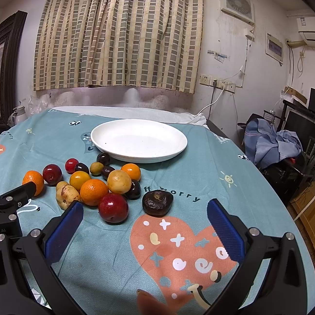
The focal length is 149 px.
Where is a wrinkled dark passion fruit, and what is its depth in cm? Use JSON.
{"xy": [157, 199], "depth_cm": 21.3}
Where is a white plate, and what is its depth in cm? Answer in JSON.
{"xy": [139, 141], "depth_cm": 41.6}
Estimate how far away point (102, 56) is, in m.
0.860
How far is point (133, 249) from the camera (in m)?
0.155
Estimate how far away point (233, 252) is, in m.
0.061
